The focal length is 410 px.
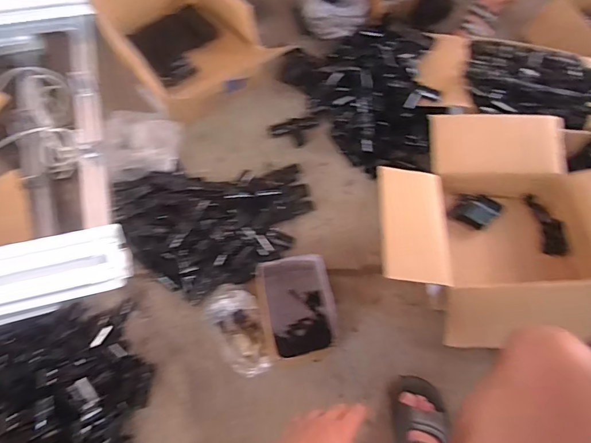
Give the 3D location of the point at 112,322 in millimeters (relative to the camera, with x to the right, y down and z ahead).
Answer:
(-378, 208, 844)

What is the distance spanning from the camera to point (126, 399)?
79.1cm

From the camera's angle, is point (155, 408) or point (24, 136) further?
point (24, 136)

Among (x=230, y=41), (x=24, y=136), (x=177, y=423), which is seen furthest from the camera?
(x=230, y=41)

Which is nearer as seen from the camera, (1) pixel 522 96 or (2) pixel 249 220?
(2) pixel 249 220

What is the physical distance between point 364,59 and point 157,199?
0.66m

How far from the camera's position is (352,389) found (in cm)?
86.1

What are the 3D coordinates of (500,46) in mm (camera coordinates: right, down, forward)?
(565, -483, 1127)

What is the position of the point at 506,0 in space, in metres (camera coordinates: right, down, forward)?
(0.709, -0.742, 1.373)

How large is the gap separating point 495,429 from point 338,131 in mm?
775

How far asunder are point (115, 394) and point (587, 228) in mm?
1032

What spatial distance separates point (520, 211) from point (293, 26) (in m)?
0.88

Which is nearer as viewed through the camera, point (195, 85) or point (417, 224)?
point (417, 224)

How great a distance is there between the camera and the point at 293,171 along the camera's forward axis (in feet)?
3.36

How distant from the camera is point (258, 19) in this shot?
4.207 ft

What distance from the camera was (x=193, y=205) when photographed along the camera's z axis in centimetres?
91.0

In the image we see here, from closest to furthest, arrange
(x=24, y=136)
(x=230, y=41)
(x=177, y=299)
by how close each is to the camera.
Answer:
(x=177, y=299)
(x=24, y=136)
(x=230, y=41)

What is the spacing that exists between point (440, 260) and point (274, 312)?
0.37 metres

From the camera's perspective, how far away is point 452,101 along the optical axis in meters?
1.05

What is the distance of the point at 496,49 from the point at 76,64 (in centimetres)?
110.3

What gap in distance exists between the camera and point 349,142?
105.9 centimetres

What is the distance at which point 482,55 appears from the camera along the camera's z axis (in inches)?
43.39

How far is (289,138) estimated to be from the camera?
3.585 feet
